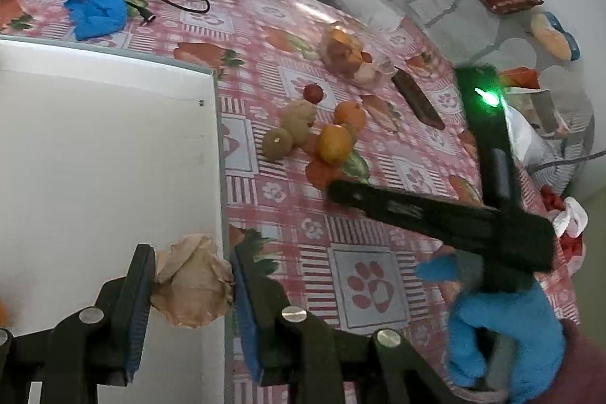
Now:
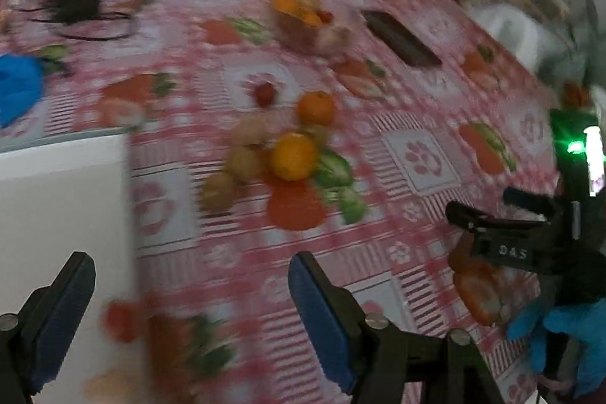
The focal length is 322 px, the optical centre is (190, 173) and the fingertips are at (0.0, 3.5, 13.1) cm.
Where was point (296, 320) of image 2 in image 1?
[324, 256]
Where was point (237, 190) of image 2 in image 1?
[288, 149]
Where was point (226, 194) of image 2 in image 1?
[283, 147]
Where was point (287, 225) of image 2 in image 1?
[321, 188]
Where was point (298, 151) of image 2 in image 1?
[340, 137]
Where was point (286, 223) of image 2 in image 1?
[320, 186]
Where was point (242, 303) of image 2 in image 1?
[286, 230]
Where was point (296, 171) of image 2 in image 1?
[334, 152]
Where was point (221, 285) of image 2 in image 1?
[271, 212]
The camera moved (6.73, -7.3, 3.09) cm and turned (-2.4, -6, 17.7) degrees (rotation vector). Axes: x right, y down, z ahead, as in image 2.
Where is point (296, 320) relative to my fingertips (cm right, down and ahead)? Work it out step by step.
Match in image 1: (324, 256)
Lens distortion: too large to triangulate
Depth by eye: about 17.2 cm
Right of the camera: about 6.4 cm
Down from the camera: about 8.9 cm
Offset = (right, down, depth) - fingertips = (6.4, 8.9, 17.2) - (0.0, 3.5, 13.1) = (6.4, 5.4, 4.1) cm
Between the fingers? no
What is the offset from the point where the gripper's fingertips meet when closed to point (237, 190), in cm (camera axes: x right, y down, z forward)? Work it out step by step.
Match in image 1: (288, 149)
Lens distortion: small
Without the rotation = (288, 149) rotated by (2.4, 6, -17.7) degrees = (312, 99)
Disparity in y = 99 - 190 = -91 px
Pixels from centre = 99 - 173 = -74 px
Depth = (focal length * move down - pixels from centre * move ahead) / disparity = (322 * (-7.3) - (-74) * 3.09) / (-91) = (-2350.6 - (-228.66)) / (-91) = -2121.94 / (-91) = 23.3 cm
Right of the camera = (x - centre x) * depth / focal length = (237 - 190) * 23.3 / 322 = 3.4 cm
Down from the camera = (y - centre y) * depth / focal length = (190 - 173) * 23.3 / 322 = 1.2 cm
Offset = (right, down, depth) - fingertips = (3.4, 1.2, 23.3) - (0.0, 3.5, 13.1) = (3.4, -2.3, 10.2) cm
Between the fingers? no
